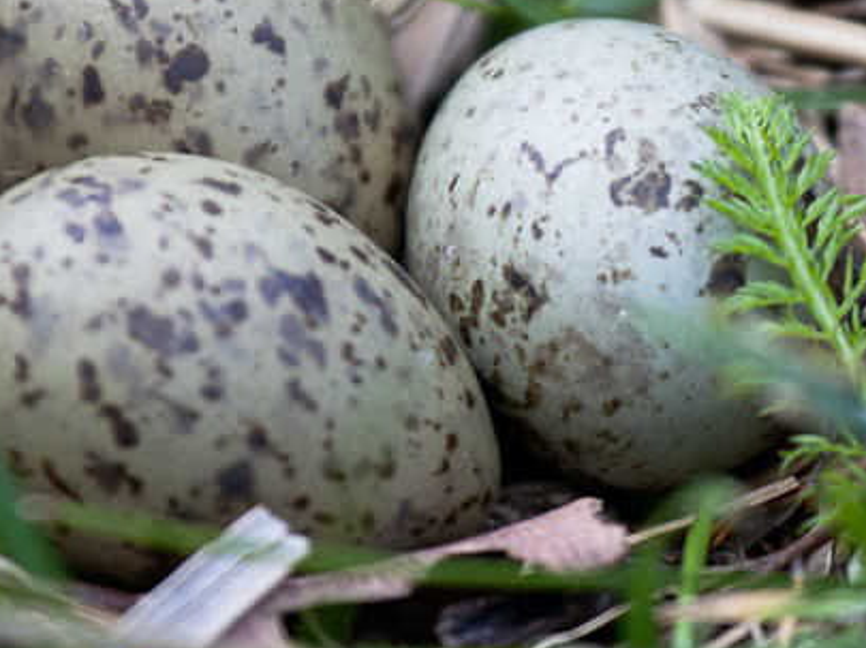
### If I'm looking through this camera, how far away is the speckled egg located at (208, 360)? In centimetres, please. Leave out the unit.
14.1

